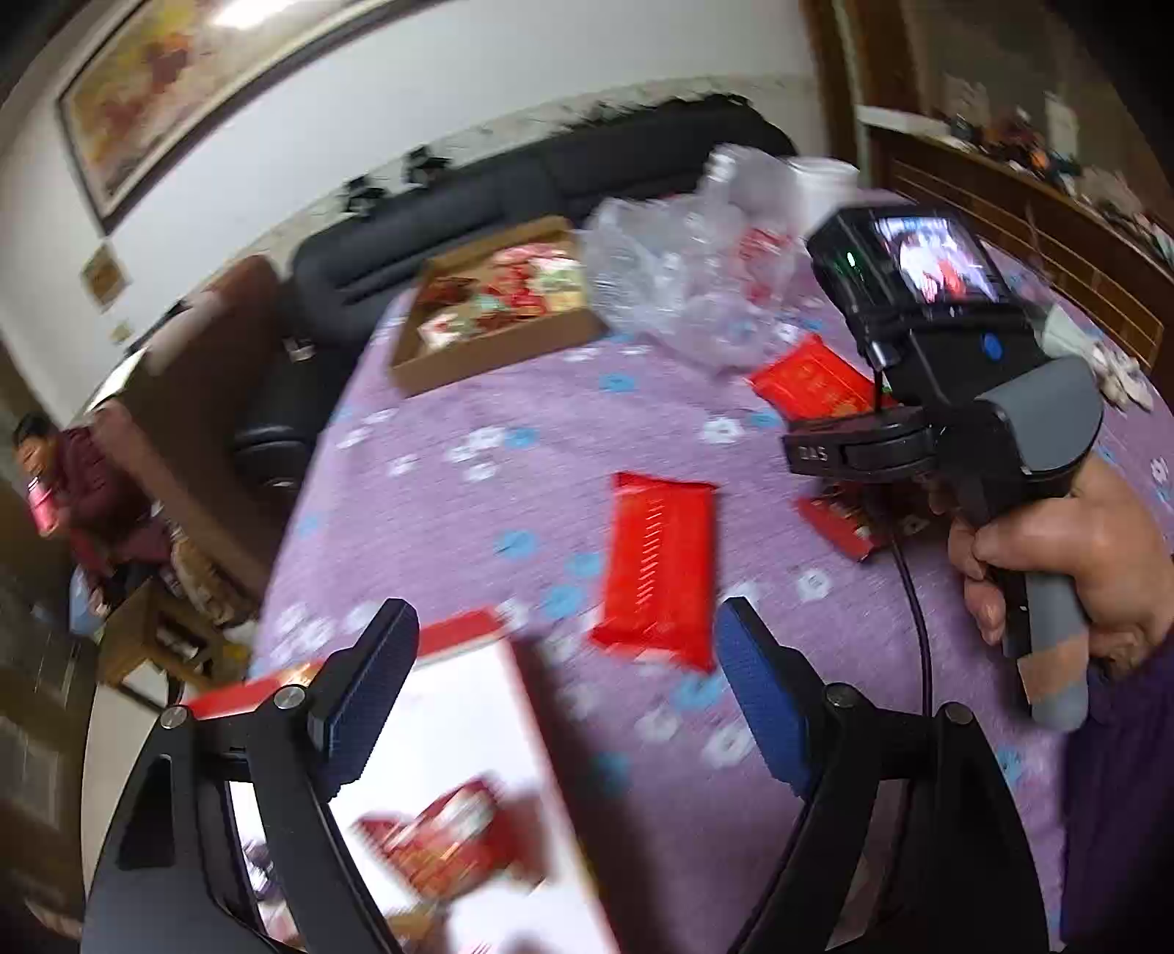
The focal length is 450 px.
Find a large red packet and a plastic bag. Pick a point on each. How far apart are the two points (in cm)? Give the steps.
Large red packet: at (658, 594), depth ≈ 20.5 cm
Plastic bag: at (698, 269), depth ≈ 34.4 cm
Offset across the image ≈ 24.3 cm
Depth offset = 34.4 - 20.5 = 13.9 cm
Distance = √(offset across the image² + depth offset²) = √(24.3² + 13.9²) = 28.0 cm
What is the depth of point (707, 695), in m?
0.180
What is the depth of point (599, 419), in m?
0.319
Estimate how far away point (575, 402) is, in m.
0.339
